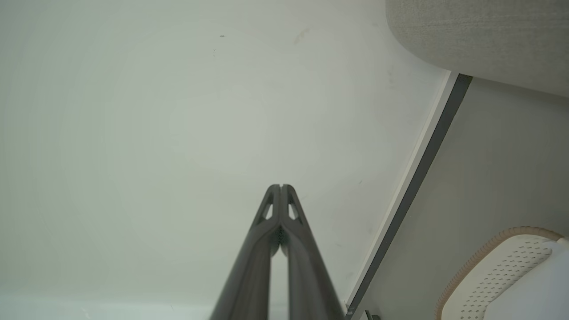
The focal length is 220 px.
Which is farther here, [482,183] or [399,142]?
[399,142]

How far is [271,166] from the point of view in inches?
23.85

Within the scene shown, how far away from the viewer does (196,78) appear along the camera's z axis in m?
0.480

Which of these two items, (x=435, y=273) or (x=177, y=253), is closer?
(x=435, y=273)

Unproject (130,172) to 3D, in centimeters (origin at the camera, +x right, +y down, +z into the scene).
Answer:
(-41.3, -1.4, 58.9)

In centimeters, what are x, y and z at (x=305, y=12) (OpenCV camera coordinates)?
(4.7, -33.1, 42.9)

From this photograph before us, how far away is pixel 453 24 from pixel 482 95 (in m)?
0.404

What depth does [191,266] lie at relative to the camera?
0.802 m

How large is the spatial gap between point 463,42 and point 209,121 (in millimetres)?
483

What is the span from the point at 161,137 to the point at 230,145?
17.1 centimetres

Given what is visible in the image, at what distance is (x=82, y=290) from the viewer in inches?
33.09

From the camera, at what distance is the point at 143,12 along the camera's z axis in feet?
1.347

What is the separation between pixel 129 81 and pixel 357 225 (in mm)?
755

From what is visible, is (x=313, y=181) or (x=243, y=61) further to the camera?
(x=313, y=181)

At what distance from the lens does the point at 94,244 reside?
2.350 feet

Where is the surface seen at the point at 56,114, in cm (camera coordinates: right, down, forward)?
(-53.5, -15.0, 49.5)

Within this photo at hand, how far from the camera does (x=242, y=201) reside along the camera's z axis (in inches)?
25.99

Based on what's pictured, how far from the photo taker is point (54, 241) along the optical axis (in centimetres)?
69.6

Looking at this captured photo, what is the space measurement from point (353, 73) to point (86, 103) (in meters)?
0.619

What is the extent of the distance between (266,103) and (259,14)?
0.175 meters

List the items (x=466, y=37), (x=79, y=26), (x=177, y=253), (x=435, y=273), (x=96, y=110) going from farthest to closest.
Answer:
1. (x=177, y=253)
2. (x=435, y=273)
3. (x=96, y=110)
4. (x=79, y=26)
5. (x=466, y=37)

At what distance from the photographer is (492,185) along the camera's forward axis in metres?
0.451

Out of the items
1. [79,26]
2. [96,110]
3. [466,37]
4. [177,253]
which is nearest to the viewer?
[466,37]
